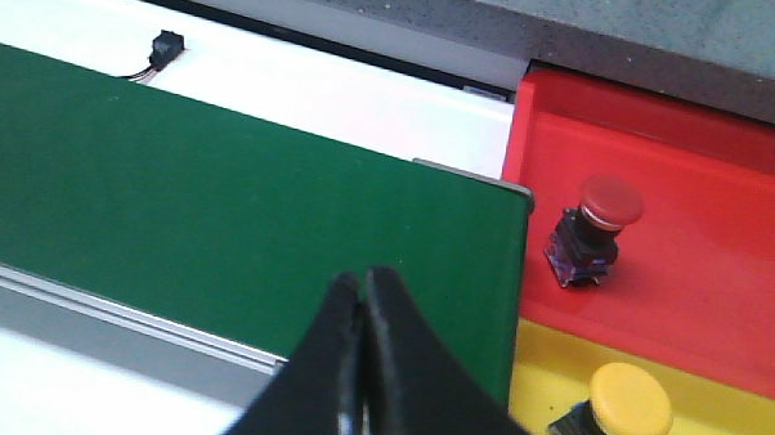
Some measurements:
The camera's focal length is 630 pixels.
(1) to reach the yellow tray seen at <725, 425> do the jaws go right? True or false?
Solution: true
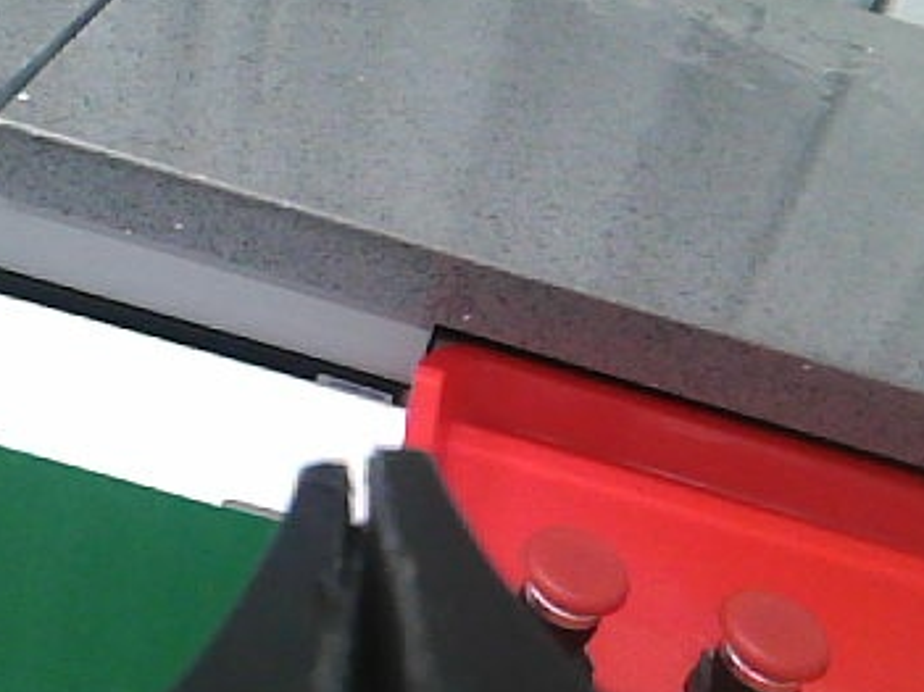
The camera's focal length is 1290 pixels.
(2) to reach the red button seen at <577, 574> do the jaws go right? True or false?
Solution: true
